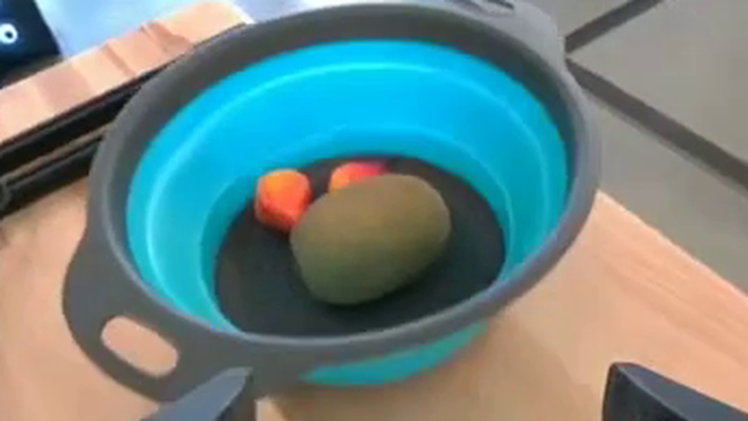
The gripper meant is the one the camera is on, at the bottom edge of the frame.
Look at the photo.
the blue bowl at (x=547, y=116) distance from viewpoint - 30.1 cm
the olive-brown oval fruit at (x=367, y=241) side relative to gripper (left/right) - left
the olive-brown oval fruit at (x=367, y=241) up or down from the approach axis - down
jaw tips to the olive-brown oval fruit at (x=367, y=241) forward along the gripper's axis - 18.1 cm
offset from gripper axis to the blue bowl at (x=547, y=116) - right by 6.0 cm, up by 1.8 cm
